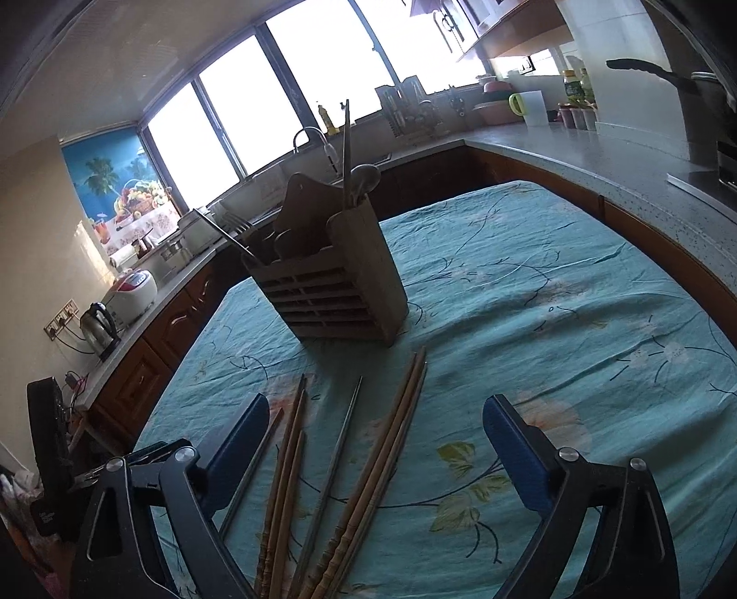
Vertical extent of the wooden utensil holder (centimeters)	12.5
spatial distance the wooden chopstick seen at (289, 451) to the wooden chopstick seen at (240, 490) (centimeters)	6.7
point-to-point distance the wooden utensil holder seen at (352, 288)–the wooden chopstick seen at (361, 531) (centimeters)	19.7
